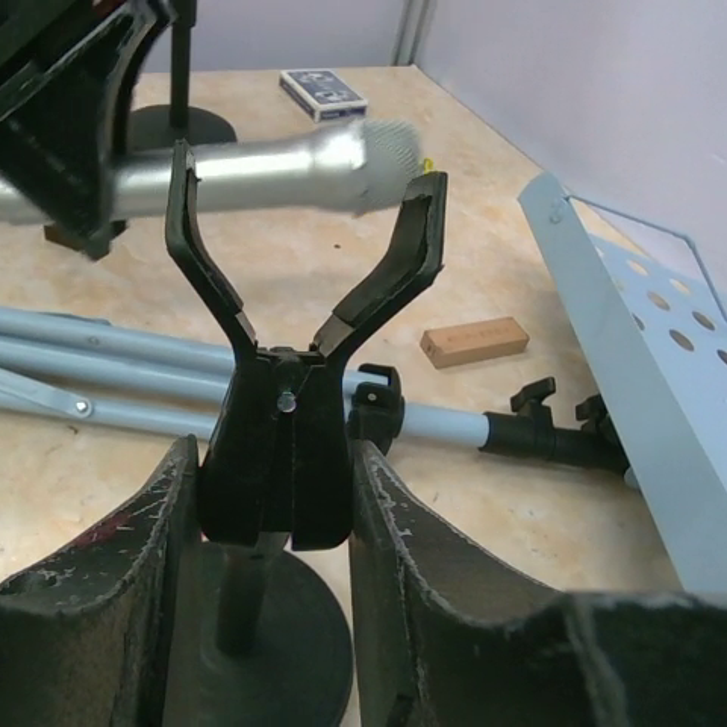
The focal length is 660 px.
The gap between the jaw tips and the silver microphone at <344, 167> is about 205 millimeters.
